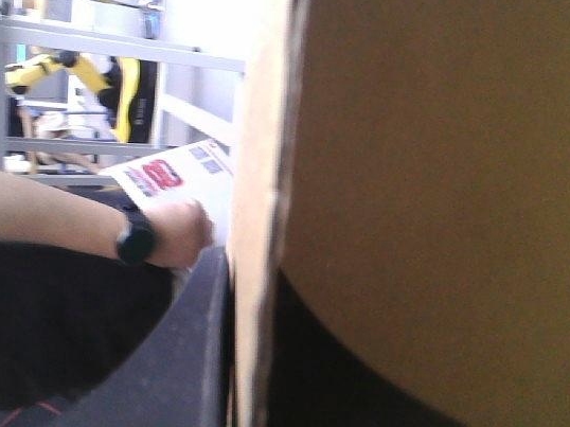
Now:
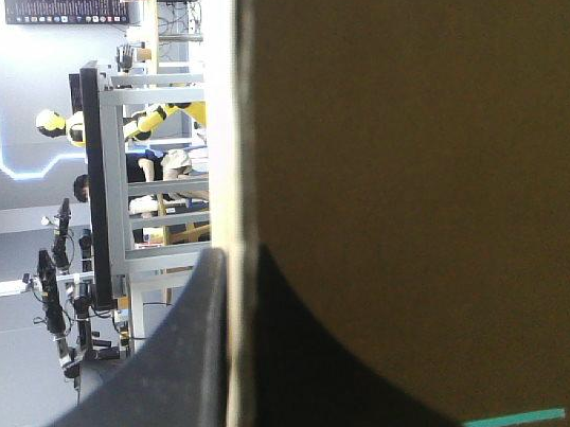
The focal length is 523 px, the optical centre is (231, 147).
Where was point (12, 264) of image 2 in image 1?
out of view
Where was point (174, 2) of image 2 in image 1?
out of view
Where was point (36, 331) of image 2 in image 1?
out of view
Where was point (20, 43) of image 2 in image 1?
out of view
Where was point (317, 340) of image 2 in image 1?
on the gripper
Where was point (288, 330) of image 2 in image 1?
on the gripper
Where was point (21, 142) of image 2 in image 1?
out of view
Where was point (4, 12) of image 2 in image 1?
out of view
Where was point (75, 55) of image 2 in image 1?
out of view
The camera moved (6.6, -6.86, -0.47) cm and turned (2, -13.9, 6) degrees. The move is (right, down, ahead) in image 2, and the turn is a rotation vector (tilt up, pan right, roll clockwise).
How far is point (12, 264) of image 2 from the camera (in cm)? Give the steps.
Same point in image 1: out of view, so can't triangulate
Estimated depth ~ 472.3 cm
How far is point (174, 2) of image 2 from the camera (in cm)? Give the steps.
Same point in image 1: out of view, so can't triangulate
Estimated depth ~ 463.0 cm
